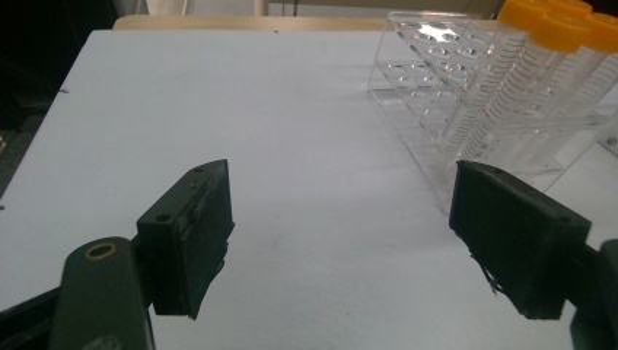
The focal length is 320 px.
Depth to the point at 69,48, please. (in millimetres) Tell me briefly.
Maybe 1050 mm.
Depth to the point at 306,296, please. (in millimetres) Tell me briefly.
Maybe 161 mm.
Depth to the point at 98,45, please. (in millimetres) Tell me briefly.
Maybe 316 mm.
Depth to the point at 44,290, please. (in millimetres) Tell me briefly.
Maybe 147 mm.
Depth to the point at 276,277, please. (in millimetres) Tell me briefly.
Maybe 166 mm.
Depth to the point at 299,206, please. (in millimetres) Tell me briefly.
Maybe 201 mm.
